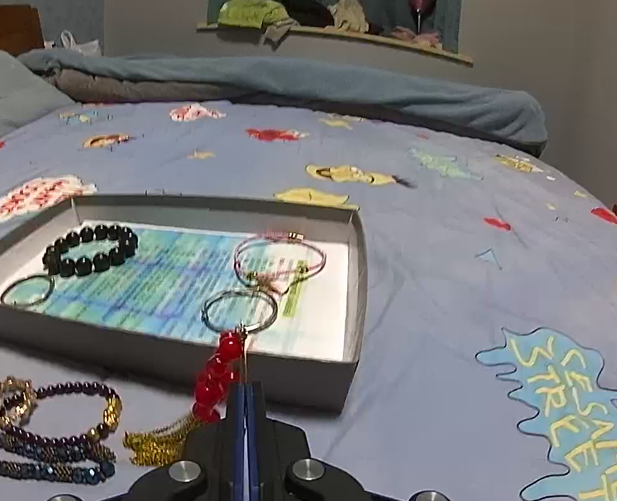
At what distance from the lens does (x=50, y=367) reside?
7.27 inches

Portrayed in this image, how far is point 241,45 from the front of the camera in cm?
208.9

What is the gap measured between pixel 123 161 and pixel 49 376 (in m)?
0.47

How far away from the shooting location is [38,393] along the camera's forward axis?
163mm

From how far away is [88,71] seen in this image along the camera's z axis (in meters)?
1.11

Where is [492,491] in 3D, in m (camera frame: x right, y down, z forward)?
(0.094, 0.109, 0.146)

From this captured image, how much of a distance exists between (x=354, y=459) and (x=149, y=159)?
0.56 meters

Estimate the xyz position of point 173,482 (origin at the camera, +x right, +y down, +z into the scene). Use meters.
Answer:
(-0.026, 0.047, 0.065)

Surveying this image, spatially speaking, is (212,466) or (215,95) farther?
(215,95)

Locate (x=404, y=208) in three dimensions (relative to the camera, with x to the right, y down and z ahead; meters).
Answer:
(0.117, -0.052, 0.464)

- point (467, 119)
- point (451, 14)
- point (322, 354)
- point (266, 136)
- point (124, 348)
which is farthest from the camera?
point (451, 14)

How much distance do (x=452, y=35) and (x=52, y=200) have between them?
2.31 m

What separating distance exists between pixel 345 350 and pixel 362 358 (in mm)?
12

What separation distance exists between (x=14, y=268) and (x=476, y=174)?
0.71 m

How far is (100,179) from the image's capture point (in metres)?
0.49

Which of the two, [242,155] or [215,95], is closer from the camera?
[242,155]

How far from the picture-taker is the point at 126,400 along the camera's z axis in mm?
173

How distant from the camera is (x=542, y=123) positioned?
3.331 feet

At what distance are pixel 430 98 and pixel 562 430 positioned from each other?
3.530 feet

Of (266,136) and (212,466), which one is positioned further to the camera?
(266,136)

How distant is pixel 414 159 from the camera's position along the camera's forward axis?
0.70m

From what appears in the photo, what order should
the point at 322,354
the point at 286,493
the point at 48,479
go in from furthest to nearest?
the point at 322,354, the point at 48,479, the point at 286,493

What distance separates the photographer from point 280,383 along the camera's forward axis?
0.587ft
